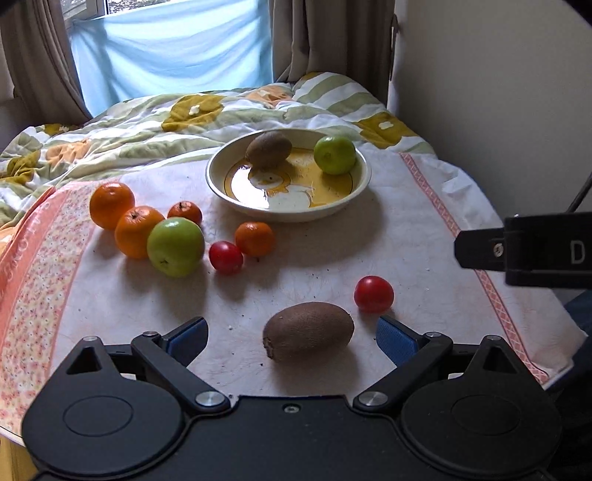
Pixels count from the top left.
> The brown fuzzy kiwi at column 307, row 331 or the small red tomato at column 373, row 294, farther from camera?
small red tomato
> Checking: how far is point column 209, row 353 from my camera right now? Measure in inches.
8
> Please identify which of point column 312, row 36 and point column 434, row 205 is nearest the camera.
point column 434, row 205
